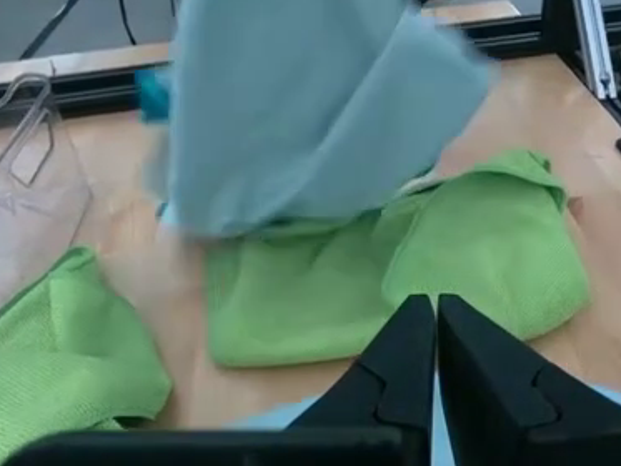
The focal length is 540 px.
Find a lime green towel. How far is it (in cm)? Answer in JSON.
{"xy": [312, 280], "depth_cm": 37.3}
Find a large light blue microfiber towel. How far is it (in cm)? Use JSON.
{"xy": [327, 89], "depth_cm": 29.8}
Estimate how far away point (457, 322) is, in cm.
9.0
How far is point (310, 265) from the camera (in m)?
0.386
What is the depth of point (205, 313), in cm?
37.1
